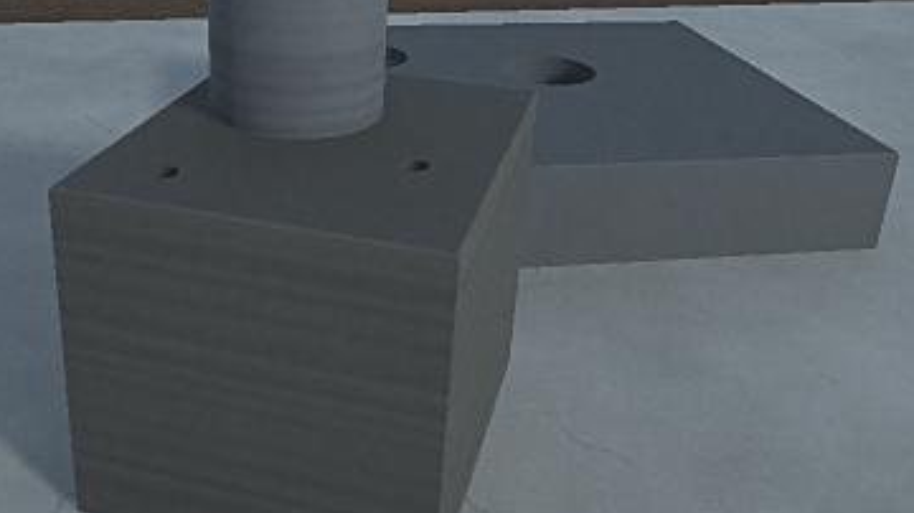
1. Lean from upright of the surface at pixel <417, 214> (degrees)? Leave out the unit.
90
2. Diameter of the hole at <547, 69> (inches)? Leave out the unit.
1.0
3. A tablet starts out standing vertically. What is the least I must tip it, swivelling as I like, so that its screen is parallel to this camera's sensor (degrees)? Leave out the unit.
27
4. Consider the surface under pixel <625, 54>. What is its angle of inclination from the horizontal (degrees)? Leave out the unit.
0
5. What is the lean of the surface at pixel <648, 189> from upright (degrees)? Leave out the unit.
0
